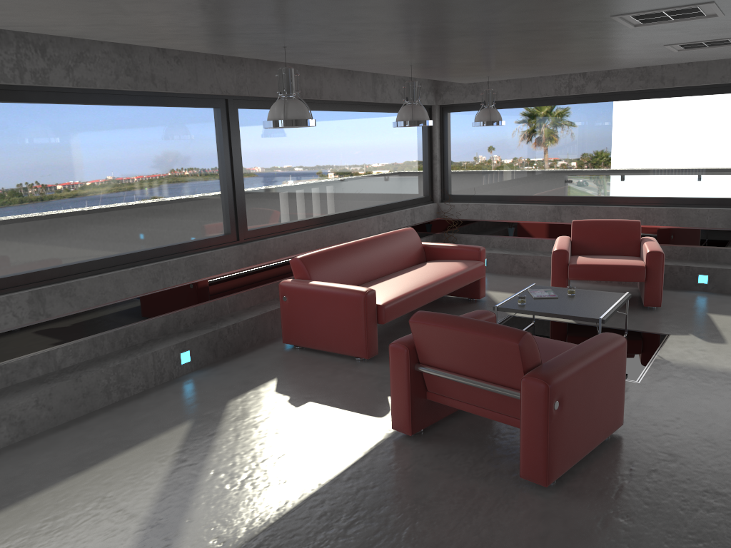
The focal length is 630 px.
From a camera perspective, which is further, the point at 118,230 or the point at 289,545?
the point at 118,230

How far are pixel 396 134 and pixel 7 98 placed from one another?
5.47 meters

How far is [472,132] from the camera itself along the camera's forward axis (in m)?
9.61

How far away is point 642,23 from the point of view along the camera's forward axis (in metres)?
4.18

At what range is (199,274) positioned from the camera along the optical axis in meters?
6.07

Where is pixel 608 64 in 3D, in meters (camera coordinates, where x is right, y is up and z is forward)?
(2.55, 2.20, 6.63)

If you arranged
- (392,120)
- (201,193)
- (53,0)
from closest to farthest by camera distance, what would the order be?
(53,0), (201,193), (392,120)

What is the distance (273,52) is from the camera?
188 inches

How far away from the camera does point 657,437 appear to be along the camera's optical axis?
4.09m

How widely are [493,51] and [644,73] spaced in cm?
372

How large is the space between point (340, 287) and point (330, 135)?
9.05 feet

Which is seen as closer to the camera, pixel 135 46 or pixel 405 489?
pixel 405 489

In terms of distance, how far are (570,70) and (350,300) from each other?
3816 mm

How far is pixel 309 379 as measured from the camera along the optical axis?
5358mm

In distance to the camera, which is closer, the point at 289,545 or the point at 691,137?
the point at 289,545

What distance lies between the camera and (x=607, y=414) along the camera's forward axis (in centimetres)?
394

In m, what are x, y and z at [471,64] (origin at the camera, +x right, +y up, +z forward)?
(1.02, 2.02, 6.11)

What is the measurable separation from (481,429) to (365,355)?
5.27 ft

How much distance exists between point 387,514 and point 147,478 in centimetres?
152

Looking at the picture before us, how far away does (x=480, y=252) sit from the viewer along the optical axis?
7.51 m

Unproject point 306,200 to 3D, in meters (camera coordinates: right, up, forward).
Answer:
(-0.70, 0.88, 7.53)

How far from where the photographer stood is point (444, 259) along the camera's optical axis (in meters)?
7.79

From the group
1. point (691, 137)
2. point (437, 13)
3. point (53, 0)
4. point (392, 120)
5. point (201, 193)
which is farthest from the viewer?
point (392, 120)
